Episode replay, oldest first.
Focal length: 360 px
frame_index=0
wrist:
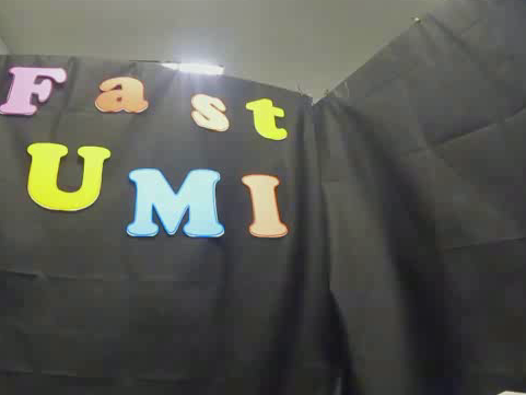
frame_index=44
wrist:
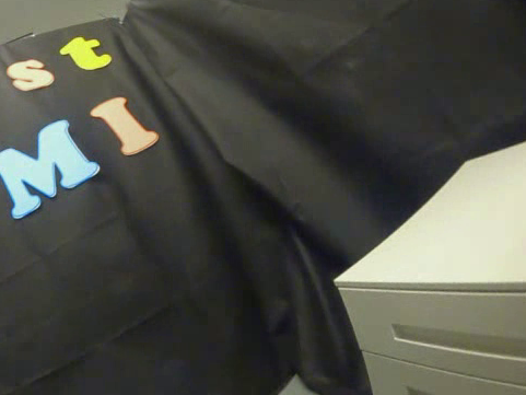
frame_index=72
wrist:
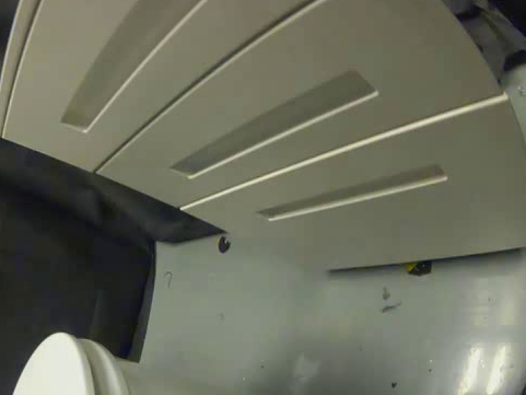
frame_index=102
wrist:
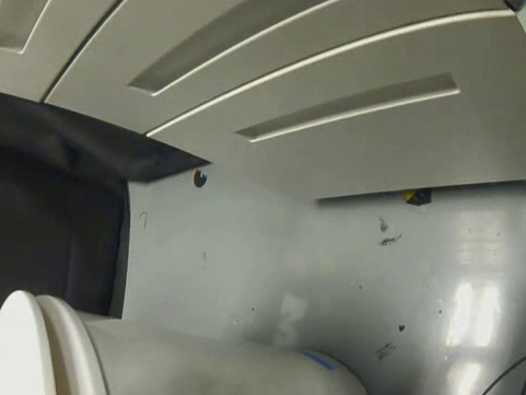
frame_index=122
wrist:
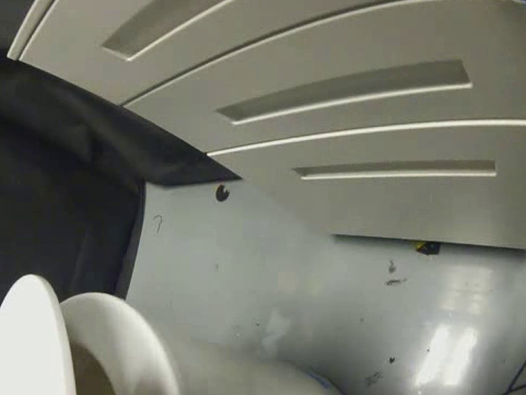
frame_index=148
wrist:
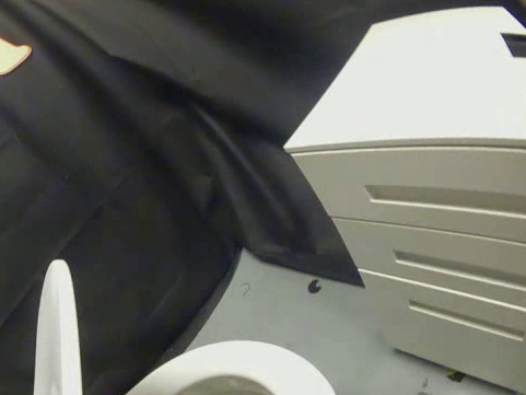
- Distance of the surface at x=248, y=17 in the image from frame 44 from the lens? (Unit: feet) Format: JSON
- {"result_ft": 3.7}
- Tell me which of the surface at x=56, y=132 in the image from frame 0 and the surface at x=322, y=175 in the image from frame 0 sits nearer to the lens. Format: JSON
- {"result": "surface at x=56, y=132 in the image from frame 0"}
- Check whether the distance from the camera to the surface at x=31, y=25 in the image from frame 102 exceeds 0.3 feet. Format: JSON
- {"result": true}
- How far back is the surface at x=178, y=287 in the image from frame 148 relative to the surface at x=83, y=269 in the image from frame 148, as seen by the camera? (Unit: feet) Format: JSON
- {"result_ft": 0.7}
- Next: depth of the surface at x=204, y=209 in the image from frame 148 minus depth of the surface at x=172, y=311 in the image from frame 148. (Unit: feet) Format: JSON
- {"result_ft": 0.6}
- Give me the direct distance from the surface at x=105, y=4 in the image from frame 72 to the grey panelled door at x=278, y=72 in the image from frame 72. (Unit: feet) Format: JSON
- {"result_ft": 0.4}
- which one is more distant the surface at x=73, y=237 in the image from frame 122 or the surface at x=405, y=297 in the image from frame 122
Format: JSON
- {"result": "surface at x=73, y=237 in the image from frame 122"}
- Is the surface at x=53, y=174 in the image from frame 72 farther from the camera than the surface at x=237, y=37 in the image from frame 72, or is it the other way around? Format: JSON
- {"result": "surface at x=53, y=174 in the image from frame 72"}
